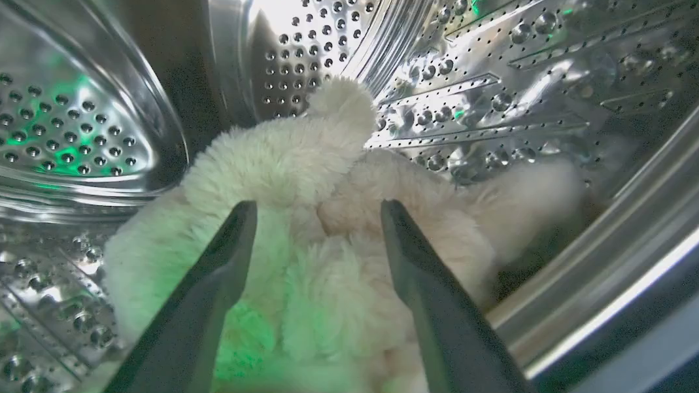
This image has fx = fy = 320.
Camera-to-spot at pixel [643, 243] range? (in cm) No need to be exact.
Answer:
11 cm.
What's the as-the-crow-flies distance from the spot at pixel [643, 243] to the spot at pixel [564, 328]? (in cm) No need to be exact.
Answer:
4 cm.
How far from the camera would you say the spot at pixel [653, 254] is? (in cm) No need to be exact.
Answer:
10 cm.
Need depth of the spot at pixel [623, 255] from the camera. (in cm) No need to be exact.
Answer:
11 cm.
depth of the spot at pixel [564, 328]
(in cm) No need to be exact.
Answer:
11 cm.
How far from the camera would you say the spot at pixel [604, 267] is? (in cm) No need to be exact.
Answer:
11 cm.
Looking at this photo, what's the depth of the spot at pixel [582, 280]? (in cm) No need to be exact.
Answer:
11 cm.
